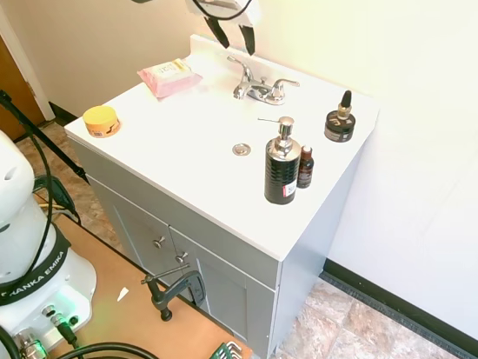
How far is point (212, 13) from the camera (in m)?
0.763
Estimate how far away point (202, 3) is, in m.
0.753
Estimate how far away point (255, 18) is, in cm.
70.7
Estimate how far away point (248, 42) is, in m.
0.787
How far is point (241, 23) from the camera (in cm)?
74.4
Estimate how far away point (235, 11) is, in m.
0.710
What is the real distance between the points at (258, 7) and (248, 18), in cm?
3.3
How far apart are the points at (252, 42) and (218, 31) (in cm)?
9.5
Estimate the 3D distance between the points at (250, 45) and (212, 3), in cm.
12.3
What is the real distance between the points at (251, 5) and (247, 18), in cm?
2.7
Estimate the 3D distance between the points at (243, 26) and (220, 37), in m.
0.114
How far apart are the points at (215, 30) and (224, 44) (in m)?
0.042
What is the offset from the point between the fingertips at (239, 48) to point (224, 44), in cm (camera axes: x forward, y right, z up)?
1.0, -3.8, 1.2
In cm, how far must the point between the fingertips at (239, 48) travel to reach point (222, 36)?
4.9
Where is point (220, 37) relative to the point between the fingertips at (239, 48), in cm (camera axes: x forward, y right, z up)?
-0.8, -4.6, 2.3
